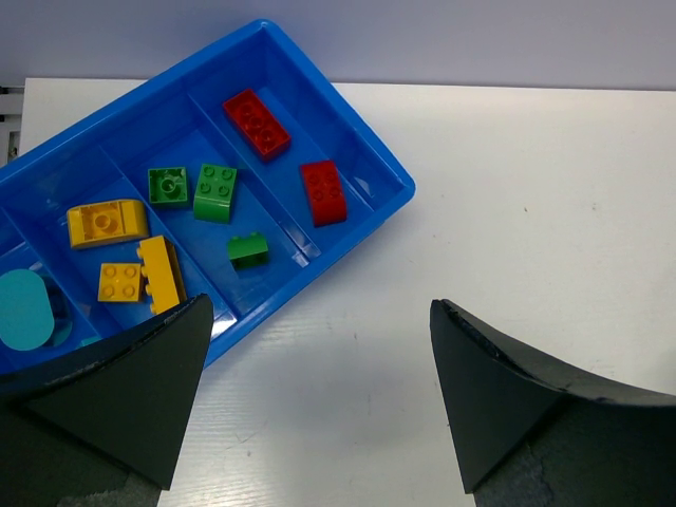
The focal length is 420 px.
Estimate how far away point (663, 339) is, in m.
0.421
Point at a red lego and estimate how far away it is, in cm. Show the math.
Location: (261, 129)
Endpoints: (235, 96), (280, 153)
Size in the image = √((280 − 235)² + (153 − 96)²) = 73 px
Real size ≈ 6.9 cm
Distance from the camera = focal length × real size ÷ size in the image = 420 × 6.9 ÷ 73 = 39.7 cm
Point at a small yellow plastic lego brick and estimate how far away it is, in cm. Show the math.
Location: (97, 224)
Endpoints: (104, 202), (110, 243)
Size in the image = √((110 − 104)² + (243 − 202)²) = 41 px
Real size ≈ 3.6 cm
Distance from the camera = focal length × real size ÷ size in the image = 420 × 3.6 ÷ 41 = 36.9 cm
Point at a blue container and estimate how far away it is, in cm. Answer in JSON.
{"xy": [170, 124], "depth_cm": 36.1}
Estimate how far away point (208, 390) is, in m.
0.354
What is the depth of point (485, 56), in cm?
41.7
